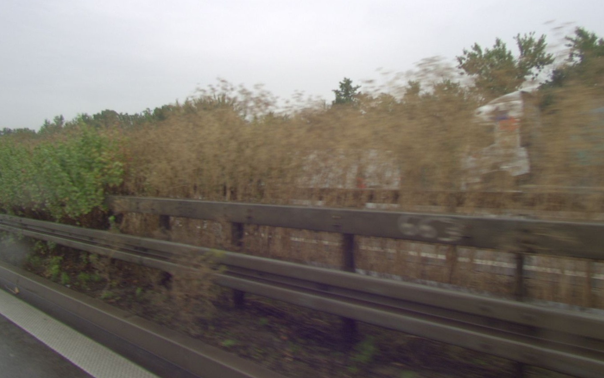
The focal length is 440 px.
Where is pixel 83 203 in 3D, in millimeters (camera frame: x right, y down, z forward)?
(-2785, 176, 5689)

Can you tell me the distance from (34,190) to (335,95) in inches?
1317

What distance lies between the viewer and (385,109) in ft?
13.1

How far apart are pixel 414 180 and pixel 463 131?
515 mm

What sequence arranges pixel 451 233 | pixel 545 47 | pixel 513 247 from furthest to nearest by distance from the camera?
pixel 545 47 > pixel 451 233 > pixel 513 247

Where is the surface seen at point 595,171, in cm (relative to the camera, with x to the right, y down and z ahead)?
(180, -10, 273)

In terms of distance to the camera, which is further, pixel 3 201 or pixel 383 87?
pixel 3 201

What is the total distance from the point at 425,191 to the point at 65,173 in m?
5.83

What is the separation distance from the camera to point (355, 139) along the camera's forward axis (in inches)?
140

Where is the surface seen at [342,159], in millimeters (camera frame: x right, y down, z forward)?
(329, -231, 3548)

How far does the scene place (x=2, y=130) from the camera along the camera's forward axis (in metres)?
9.19

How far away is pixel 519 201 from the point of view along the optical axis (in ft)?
10.5

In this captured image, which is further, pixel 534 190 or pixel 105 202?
pixel 105 202

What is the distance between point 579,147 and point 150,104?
19.0ft

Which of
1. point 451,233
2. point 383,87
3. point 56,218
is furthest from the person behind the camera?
point 56,218

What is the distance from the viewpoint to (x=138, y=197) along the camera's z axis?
231 inches

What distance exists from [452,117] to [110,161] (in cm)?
435

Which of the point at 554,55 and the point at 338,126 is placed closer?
the point at 554,55

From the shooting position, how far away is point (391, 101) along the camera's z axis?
379cm

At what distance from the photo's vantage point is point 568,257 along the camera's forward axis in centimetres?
262

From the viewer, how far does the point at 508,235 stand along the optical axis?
261 cm

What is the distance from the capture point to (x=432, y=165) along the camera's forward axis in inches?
136

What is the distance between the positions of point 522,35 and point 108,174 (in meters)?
5.20
